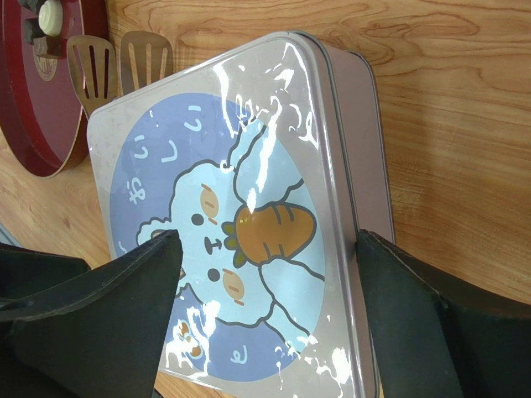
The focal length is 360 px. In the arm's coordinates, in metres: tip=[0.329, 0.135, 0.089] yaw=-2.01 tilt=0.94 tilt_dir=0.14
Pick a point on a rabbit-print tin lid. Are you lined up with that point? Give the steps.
Rabbit-print tin lid: pixel (215, 170)
Going straight down, the gripper lands at: (285, 232)
Error right in the image ≈ -0.040 m
Error up in the image ≈ 0.026 m
Image right, in the arm's axes = (cos(yaw), sin(yaw)) = (cos(-2.01), sin(-2.01)) = (-0.425, -0.905)
Image up, in the arm's axes = (-sin(yaw), cos(yaw)) = (0.905, -0.425)
Move = error right * image right + error up * image up = -0.040 * (-0.425, -0.905) + 0.026 * (0.905, -0.425) = (0.041, 0.025) m
Target = tip + move = (0.329, 0.135) + (0.041, 0.025) = (0.370, 0.160) m
Length of the move = sqrt(0.041^2 + 0.025^2) = 0.048 m
Lined up (within 0.02 m)? 0.048 >= 0.02, so no
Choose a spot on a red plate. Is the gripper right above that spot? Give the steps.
Red plate: pixel (41, 115)
Going straight down, the gripper lands at: (285, 232)
Error right in the image ≈ -0.431 m
Error up in the image ≈ 0.084 m
Image right, in the arm's axes = (cos(yaw), sin(yaw)) = (cos(-2.01), sin(-2.01)) = (-0.425, -0.905)
Image up, in the arm's axes = (-sin(yaw), cos(yaw)) = (0.905, -0.425)
Move = error right * image right + error up * image up = -0.431 * (-0.425, -0.905) + 0.084 * (0.905, -0.425) = (0.259, 0.354) m
Target = tip + move = (0.329, 0.135) + (0.259, 0.354) = (0.588, 0.489) m
Length of the move = sqrt(0.259^2 + 0.354^2) = 0.439 m
Lined up (within 0.02 m)? 0.439 >= 0.02, so no
